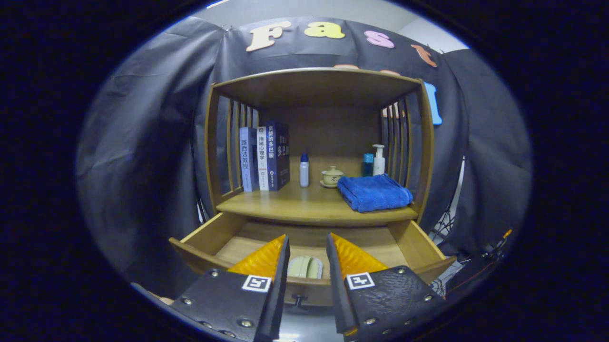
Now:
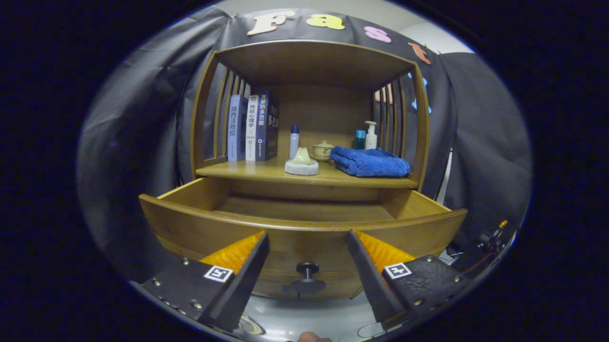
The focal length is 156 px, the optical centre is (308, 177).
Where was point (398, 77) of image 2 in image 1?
[404, 96]
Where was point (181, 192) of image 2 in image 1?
[203, 231]
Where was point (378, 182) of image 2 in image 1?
[377, 217]
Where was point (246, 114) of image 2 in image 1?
[256, 146]
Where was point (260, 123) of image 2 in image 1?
[271, 156]
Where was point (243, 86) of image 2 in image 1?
[250, 113]
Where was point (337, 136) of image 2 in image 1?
[346, 159]
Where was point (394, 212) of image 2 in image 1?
[396, 236]
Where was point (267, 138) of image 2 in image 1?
[278, 169]
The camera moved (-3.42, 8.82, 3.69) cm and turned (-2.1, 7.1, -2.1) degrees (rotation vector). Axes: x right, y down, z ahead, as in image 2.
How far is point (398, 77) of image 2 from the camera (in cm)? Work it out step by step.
Match in image 1: (404, 96)
Lens distortion: too large to triangulate
Depth by eye ≈ 33.8 cm
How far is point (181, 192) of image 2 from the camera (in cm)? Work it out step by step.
Match in image 1: (203, 231)
Lens distortion: too large to triangulate
Depth by eye ≈ 22.6 cm
